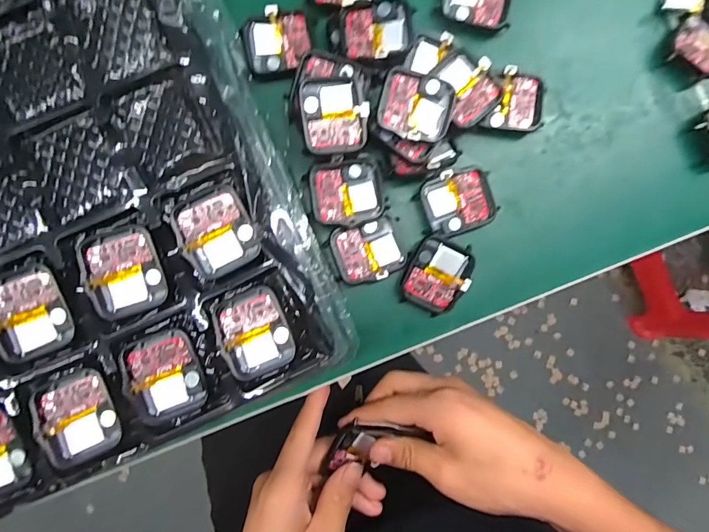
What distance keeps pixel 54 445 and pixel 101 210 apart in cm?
11.8

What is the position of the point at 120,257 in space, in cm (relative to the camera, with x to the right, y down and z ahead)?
(-11.7, -0.4, 21.5)

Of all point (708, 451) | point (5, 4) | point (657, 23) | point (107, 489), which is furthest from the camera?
point (708, 451)

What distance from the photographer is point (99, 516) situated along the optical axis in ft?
2.966

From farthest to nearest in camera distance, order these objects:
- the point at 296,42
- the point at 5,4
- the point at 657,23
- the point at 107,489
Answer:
the point at 107,489
the point at 657,23
the point at 296,42
the point at 5,4

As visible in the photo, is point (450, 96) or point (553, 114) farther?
point (553, 114)

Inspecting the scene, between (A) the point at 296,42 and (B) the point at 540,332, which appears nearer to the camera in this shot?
(A) the point at 296,42

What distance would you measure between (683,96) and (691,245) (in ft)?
3.060

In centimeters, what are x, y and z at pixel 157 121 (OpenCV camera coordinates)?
(-10.1, -7.4, 22.0)

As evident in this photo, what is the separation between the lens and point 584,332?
1.014 meters

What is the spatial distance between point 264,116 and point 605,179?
0.733ft

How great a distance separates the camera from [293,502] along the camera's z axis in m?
0.276

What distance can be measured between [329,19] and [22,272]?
22.0cm

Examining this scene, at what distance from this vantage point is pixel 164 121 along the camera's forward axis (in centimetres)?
22.1

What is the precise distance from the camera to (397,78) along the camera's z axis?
0.829 ft

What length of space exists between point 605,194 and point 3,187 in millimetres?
349

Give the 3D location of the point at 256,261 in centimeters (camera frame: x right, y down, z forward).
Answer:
(-5.2, -0.2, 22.8)

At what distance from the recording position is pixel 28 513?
0.817 m

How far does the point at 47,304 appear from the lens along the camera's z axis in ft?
0.671

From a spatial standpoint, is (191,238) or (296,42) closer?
(191,238)

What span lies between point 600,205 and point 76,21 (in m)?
0.321

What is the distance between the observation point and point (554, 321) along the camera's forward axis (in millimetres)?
1007

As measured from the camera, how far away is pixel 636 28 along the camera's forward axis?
296 mm
